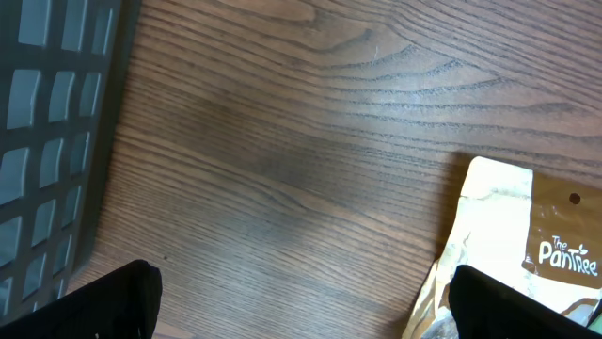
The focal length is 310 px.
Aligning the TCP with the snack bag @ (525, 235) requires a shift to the right.
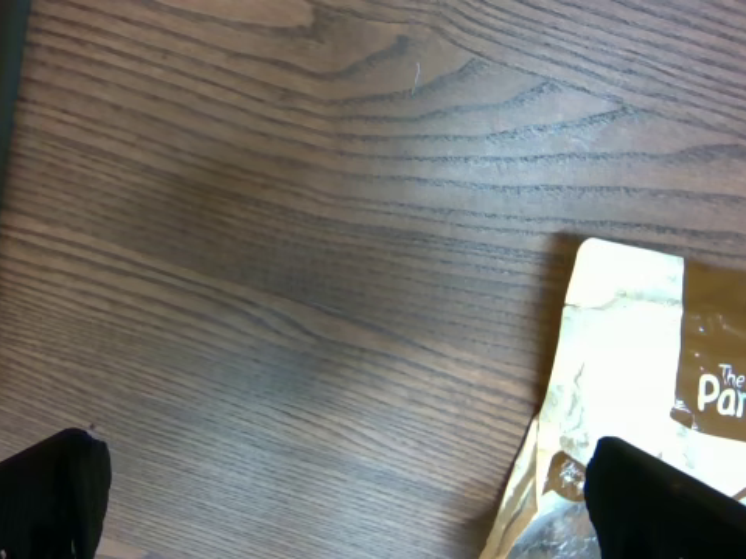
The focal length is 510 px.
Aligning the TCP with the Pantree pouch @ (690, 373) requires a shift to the right.
